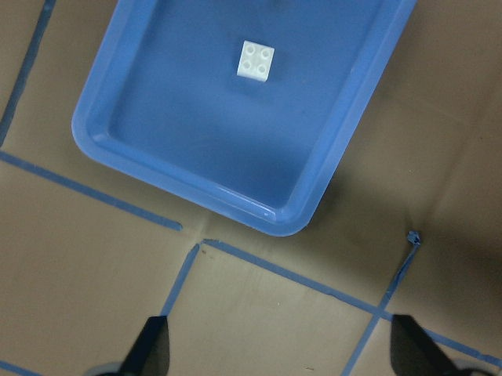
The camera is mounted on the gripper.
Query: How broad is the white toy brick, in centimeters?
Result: 3.3
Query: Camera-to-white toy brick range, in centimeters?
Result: 39.0
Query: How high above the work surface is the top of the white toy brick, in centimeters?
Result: 2.3
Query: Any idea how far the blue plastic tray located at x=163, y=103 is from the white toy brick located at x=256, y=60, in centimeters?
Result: 11.3
